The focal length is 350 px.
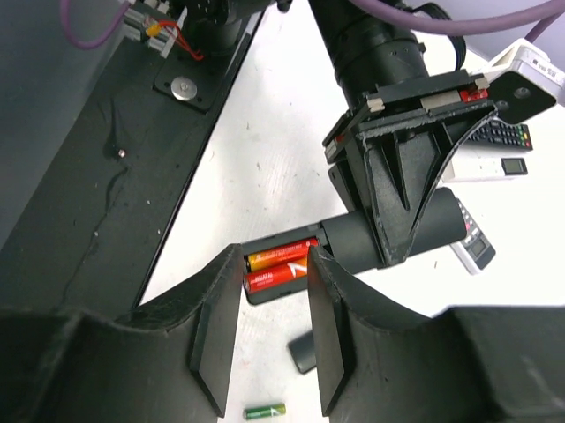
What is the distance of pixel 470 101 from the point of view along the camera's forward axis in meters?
0.220

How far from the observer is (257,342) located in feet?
1.256

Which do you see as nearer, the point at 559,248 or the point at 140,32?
the point at 140,32

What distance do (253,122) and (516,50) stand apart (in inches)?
11.27

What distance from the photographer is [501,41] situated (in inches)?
24.70

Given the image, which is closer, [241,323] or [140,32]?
[241,323]

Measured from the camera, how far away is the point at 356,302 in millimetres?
85

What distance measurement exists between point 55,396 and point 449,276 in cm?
52.6

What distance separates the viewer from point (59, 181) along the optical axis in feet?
1.161

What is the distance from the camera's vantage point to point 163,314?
75mm

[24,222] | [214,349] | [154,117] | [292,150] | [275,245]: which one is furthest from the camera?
[292,150]

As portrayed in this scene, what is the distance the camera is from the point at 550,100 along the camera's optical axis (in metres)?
0.230

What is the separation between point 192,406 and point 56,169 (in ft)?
1.194

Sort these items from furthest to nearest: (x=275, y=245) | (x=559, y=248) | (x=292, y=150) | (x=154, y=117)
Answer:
(x=559, y=248) → (x=292, y=150) → (x=154, y=117) → (x=275, y=245)

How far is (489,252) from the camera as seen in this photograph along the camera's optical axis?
0.496 meters

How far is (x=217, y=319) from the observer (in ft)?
0.296

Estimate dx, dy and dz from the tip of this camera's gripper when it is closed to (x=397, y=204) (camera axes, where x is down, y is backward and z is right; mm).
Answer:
(-23, -64, 75)

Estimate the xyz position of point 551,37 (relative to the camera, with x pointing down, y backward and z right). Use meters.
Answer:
(-0.304, -0.604, 0.475)

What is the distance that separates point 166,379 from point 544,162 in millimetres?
731

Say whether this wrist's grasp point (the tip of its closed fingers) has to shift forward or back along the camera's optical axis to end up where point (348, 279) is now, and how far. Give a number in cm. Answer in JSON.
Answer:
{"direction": "back", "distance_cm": 4.6}

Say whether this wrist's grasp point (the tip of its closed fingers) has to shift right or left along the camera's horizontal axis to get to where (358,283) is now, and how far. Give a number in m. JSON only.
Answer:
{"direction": "right", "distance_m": 0.025}

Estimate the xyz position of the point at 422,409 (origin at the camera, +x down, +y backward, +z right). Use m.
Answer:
(0.024, -0.041, 0.017)

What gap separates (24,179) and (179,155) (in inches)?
6.10

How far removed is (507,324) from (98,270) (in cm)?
38.0

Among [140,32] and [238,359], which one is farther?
[140,32]

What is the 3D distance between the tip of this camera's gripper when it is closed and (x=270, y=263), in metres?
0.057

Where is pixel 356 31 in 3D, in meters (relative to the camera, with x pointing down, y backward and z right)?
(-0.119, -0.228, 0.050)
